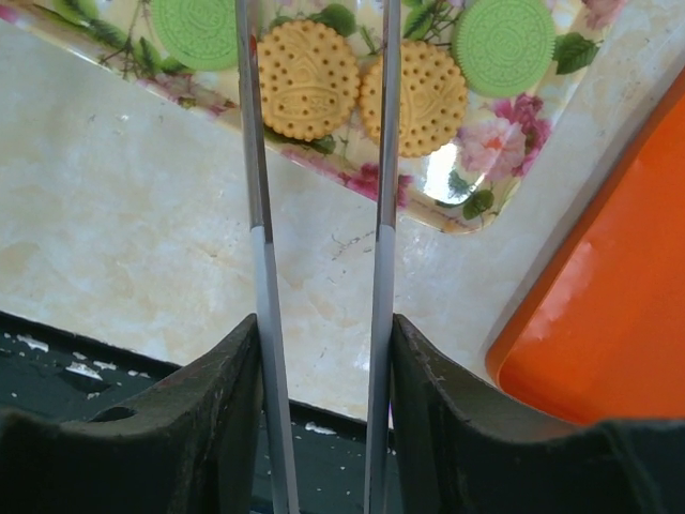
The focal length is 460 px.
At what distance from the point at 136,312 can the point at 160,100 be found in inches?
4.15

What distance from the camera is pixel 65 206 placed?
0.22m

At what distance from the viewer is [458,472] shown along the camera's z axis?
0.06 meters

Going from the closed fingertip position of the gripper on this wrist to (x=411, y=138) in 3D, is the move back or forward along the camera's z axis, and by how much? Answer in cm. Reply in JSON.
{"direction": "forward", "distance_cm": 5.7}

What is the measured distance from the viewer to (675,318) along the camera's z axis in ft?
0.83

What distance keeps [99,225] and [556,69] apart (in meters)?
0.23

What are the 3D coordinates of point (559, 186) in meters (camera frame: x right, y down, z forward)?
(0.109, -0.035, 0.231)

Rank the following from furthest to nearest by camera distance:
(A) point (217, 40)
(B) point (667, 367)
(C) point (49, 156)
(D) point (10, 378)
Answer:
(B) point (667, 367)
(D) point (10, 378)
(C) point (49, 156)
(A) point (217, 40)

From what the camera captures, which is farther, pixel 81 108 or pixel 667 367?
pixel 667 367

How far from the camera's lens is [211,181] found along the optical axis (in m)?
0.22

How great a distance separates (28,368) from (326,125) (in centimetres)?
19.8

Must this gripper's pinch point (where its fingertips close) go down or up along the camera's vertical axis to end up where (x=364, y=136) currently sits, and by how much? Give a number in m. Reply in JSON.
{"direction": "up", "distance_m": 0.077}

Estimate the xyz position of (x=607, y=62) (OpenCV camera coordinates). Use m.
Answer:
(0.125, -0.091, 0.216)

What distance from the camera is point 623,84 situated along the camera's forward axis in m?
0.22

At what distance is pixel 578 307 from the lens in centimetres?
24.9

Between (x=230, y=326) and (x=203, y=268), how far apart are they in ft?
0.11

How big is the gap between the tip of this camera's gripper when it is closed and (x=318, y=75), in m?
0.11

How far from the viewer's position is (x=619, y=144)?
22.7cm

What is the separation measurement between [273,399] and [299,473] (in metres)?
0.17

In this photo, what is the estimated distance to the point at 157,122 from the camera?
211 millimetres

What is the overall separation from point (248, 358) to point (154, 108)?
0.15m

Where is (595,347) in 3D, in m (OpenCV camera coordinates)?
(0.141, 0.050, 0.257)

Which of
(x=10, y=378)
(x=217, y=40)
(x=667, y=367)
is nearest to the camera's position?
(x=217, y=40)

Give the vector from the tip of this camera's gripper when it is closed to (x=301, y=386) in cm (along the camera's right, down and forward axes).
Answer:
(-1.8, 4.9, 10.4)

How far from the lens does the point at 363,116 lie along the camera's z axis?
0.20 meters

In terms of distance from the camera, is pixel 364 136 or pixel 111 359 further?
pixel 111 359

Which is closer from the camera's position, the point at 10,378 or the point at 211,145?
the point at 211,145
